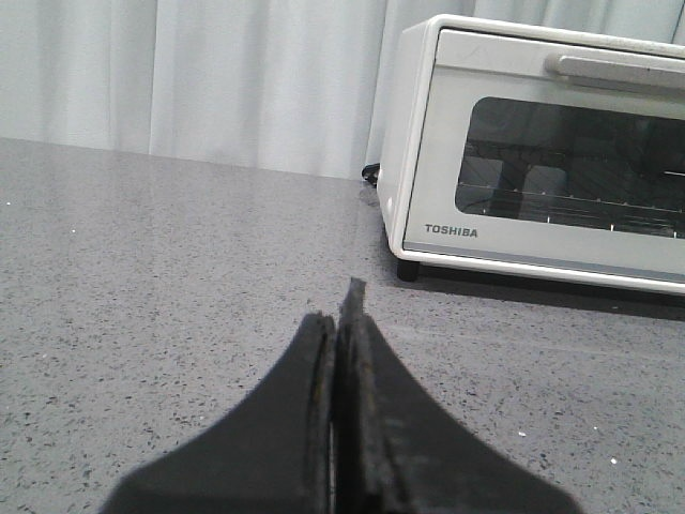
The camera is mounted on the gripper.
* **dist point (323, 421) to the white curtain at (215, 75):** 704 millimeters
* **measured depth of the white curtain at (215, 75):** 721 millimeters
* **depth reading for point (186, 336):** 316 millimeters
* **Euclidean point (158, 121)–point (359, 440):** 737 millimeters
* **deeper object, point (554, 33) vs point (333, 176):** point (333, 176)
